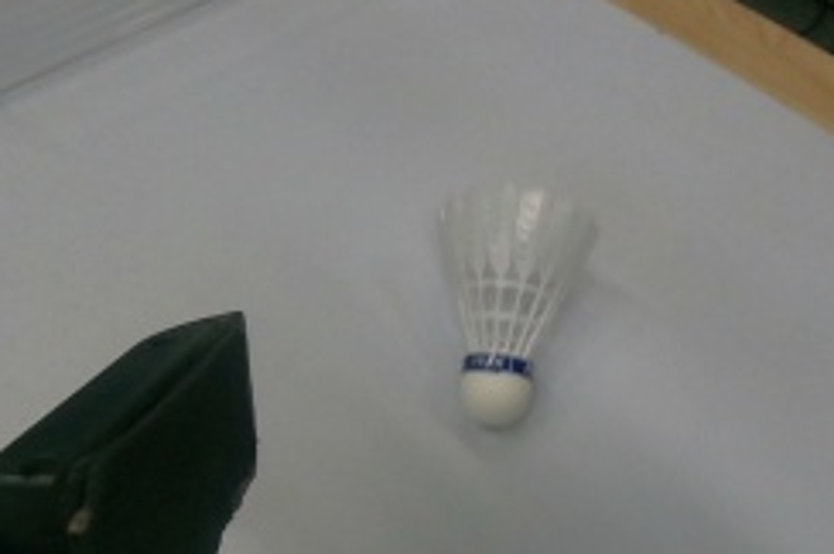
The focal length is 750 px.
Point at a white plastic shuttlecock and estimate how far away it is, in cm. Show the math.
Position in the image: (517, 230)
Endpoints: (517, 186), (517, 418)
Apparent size = 418 - 186 = 232 px
Real size ≈ 8.1 cm
Distance = focal length · real size / apparent size = 750 · 8.1 / 232 = 26.2 cm
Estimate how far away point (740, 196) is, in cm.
35.2
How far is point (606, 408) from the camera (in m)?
0.28
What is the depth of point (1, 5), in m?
0.37
